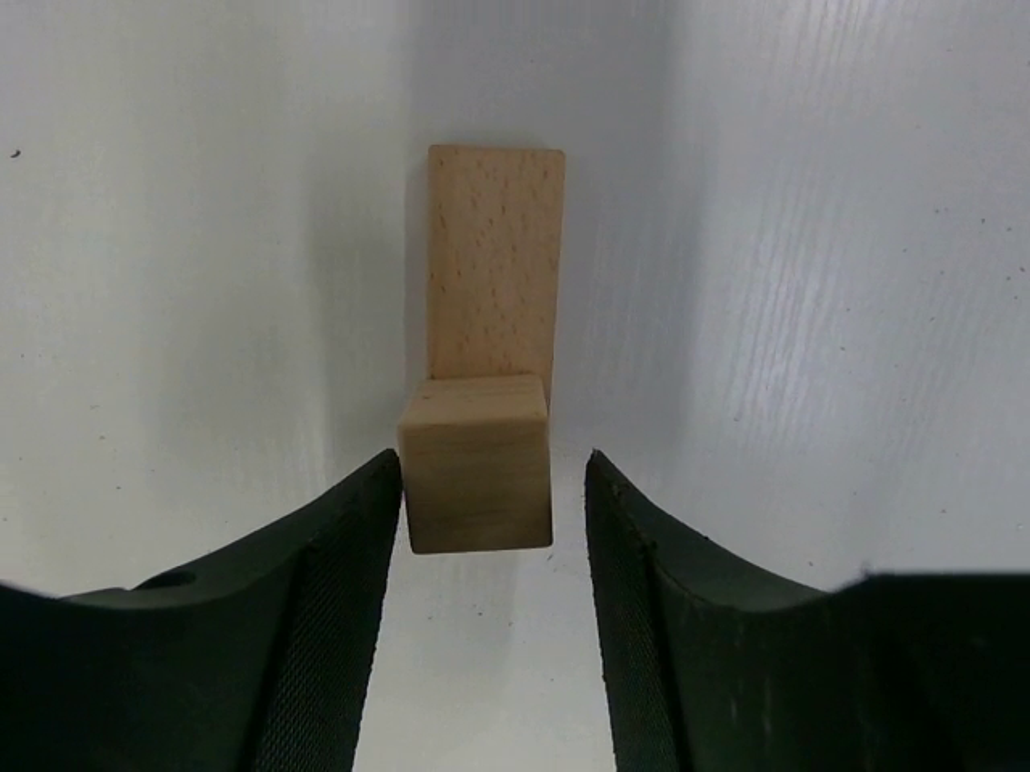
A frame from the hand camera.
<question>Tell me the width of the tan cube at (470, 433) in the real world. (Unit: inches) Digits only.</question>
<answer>1.1</answer>
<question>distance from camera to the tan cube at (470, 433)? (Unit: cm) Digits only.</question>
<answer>12.3</answer>
